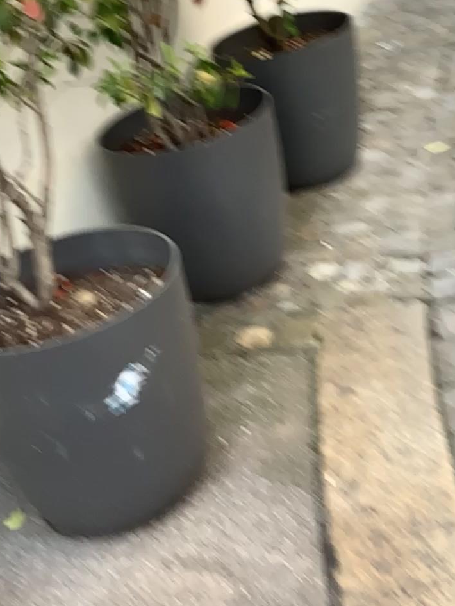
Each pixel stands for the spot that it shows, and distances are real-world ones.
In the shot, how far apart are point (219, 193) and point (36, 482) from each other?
1.07 meters

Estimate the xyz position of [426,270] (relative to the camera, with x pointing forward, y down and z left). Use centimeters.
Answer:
(303, -10, -59)

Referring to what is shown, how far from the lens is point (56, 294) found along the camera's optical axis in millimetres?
2283

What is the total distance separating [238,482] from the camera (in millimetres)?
2365

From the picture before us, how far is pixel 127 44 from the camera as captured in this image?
2.69m

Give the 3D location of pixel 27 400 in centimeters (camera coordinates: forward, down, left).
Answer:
(207, 19, 40)

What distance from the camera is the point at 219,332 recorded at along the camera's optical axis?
293 centimetres

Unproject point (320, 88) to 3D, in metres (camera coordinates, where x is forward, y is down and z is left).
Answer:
(3.58, -0.76, -0.33)

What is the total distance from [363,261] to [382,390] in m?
0.71

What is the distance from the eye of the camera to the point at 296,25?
352cm

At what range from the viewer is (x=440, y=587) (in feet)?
6.37

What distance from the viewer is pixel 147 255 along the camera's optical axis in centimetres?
236

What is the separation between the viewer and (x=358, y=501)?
7.25ft

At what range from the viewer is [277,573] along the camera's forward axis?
2.08 metres
